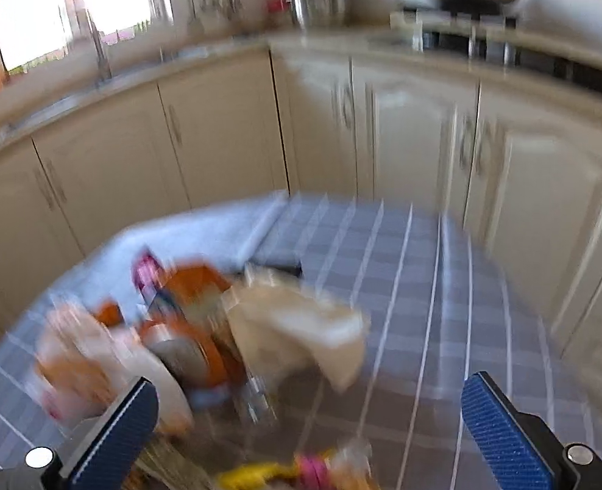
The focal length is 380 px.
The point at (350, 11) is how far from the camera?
146.5 centimetres
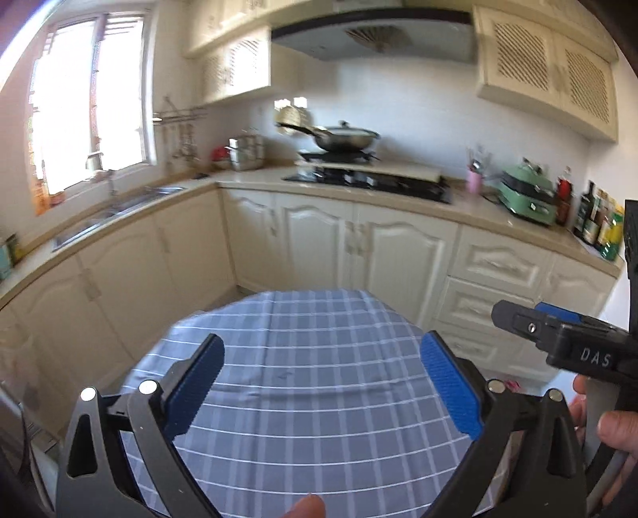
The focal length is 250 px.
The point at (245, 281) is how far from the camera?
155.1 centimetres
